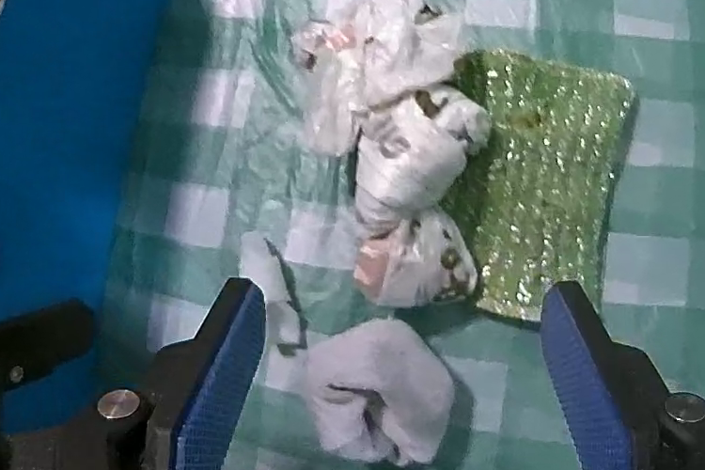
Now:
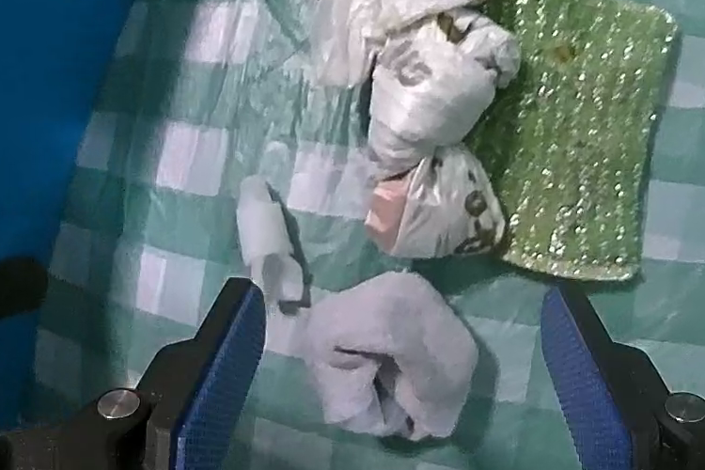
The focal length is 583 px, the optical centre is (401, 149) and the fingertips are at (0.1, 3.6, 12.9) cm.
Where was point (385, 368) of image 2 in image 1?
[372, 402]
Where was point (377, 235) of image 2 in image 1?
[364, 287]
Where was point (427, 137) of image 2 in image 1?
[406, 203]
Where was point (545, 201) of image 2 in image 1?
[513, 254]
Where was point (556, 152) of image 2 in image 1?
[522, 211]
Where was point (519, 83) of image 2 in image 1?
[489, 149]
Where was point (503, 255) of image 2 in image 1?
[476, 302]
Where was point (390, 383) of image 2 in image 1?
[377, 416]
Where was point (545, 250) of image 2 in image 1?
[513, 297]
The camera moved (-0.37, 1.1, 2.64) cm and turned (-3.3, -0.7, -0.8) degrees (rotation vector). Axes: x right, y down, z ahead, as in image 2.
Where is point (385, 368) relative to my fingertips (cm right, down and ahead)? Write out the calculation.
Same point in image 1: (372, 402)
Lens distortion: too large to triangulate
Depth by eye ≈ 17.3 cm
Right of the camera ≈ -0.5 cm
Down from the camera ≈ 6.8 cm
From the fingertips = (right, down, depth) - fingertips = (-0.5, 6.8, 17.3) - (0.1, 3.6, 12.9) = (-0.6, 3.2, 4.4) cm
Between the fingers? no
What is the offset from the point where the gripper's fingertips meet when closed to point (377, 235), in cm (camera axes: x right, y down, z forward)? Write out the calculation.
Same point in image 1: (364, 287)
Lens distortion: too large to triangulate
Depth by eye ≈ 18.7 cm
Right of the camera = (x - centre x) · depth / focal length = (377 - 401) · 18.7 / 583 = -0.8 cm
Down from the camera = (y - centre y) · depth / focal length = (235 - 149) · 18.7 / 583 = 2.8 cm
From the fingertips = (right, down, depth) - fingertips = (-0.8, 2.8, 18.7) - (0.1, 3.6, 12.9) = (-0.9, -0.8, 5.8) cm
Between the fingers? no
